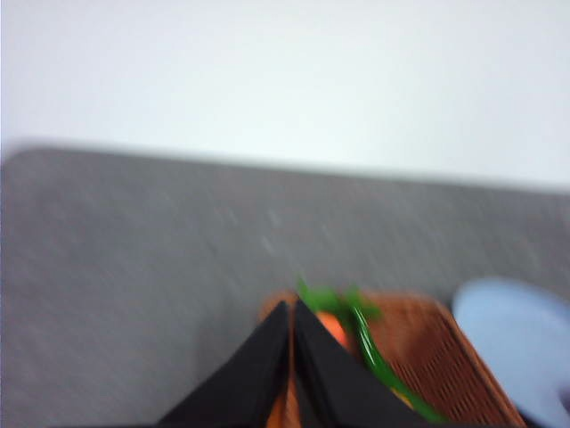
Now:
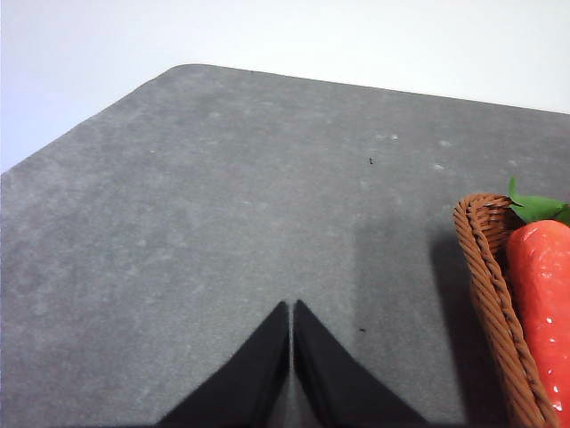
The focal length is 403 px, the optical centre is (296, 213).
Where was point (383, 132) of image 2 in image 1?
[223, 213]
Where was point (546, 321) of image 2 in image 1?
hidden
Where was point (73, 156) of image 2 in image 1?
out of view
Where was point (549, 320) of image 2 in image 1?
hidden
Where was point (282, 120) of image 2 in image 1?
[129, 212]
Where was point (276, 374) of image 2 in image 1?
on the gripper
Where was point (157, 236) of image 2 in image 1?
[6, 367]
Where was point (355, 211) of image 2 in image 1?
[196, 303]
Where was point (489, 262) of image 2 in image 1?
hidden
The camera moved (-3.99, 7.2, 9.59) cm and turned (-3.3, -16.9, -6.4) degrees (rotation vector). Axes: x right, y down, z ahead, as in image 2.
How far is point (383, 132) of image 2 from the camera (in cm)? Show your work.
Same point in image 1: (223, 213)
Lens distortion: small
Corrected for the turn = (223, 213) rotated by (3.3, 16.9, 6.4) degrees = (344, 188)
Parallax in y = 188 − 132 = 56 px
Pixels from centre = 188 − 213 = -25 px
Depth = (focal length × move down − pixels from centre × move ahead) / parallax = (403 × 7.2 − (-25) × 9.59) / 56 = (2901.6 − (-239.75)) / 56 = 3141.35 / 56 = 56.1 cm
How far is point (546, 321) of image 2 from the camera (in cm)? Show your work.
Same point in image 1: hidden, so can't triangulate
Depth by eye ≈ 23.2 cm
